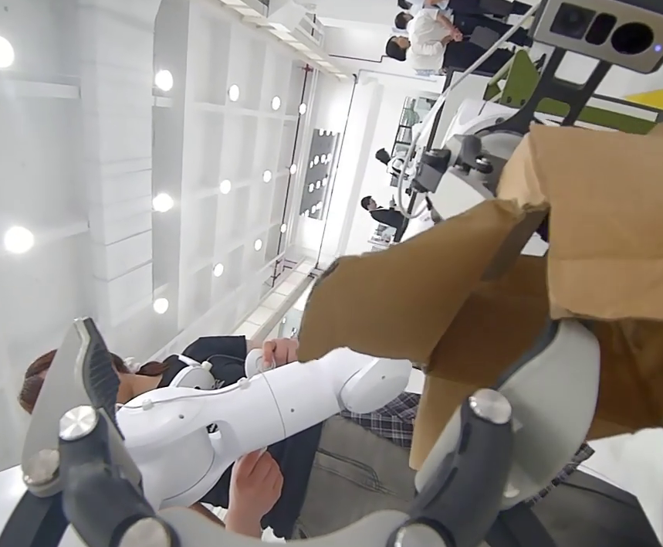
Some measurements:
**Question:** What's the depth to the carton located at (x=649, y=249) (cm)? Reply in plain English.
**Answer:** Estimated at 9.1 centimetres.

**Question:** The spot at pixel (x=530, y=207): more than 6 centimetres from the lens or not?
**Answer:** yep

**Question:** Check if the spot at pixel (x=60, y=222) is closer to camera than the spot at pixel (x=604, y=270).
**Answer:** nope

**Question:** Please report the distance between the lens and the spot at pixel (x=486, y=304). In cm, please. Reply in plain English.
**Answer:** Its depth is about 15.1 centimetres.

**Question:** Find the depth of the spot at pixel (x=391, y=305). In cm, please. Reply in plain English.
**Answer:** Approximately 10.5 centimetres.

